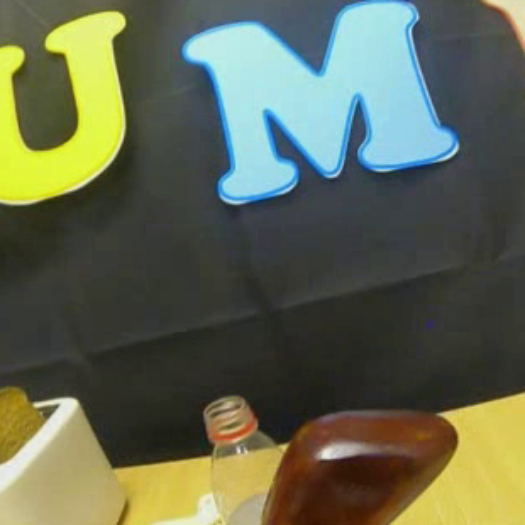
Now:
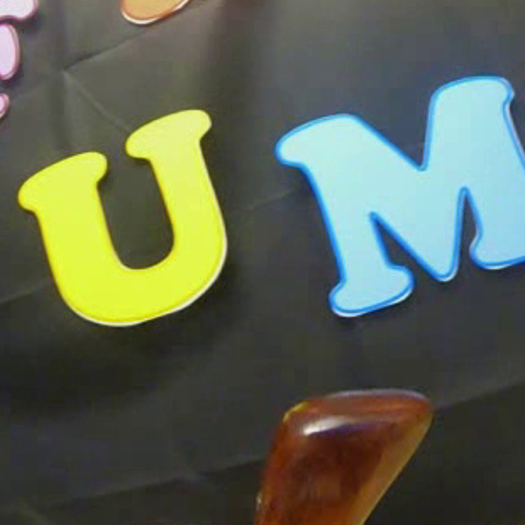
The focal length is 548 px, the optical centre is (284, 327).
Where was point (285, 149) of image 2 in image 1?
[192, 49]
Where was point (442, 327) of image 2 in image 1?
[324, 222]
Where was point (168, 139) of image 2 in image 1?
[84, 36]
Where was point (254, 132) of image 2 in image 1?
[166, 34]
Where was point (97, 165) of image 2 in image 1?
[15, 57]
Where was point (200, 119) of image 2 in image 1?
[117, 20]
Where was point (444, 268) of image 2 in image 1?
[330, 166]
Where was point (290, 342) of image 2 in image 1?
[178, 226]
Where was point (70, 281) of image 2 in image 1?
out of view
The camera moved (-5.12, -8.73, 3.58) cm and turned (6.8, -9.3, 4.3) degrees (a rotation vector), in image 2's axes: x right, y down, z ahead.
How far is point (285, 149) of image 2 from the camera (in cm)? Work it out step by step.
Same point in image 1: (192, 49)
Lens distortion: too large to triangulate
Estimated depth ≈ 76.9 cm
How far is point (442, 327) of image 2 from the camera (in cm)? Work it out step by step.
Same point in image 1: (324, 222)
Lens distortion: too large to triangulate
Estimated depth ≈ 74.8 cm
